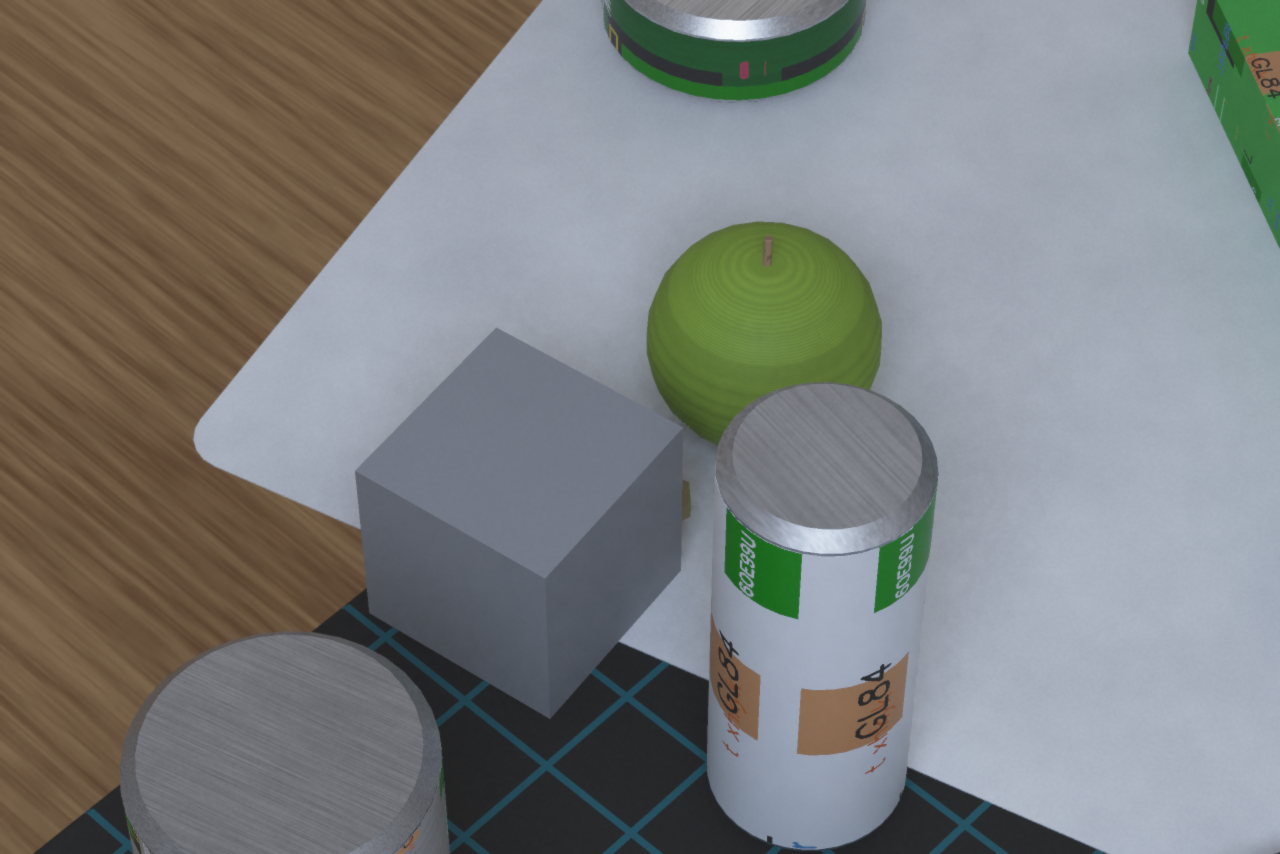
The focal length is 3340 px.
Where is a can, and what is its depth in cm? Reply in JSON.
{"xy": [817, 611], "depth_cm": 79.4}
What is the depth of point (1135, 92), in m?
1.06
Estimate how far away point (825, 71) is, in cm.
105.9
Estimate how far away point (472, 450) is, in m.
0.89
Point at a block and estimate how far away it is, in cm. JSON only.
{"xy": [522, 520], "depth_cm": 87.1}
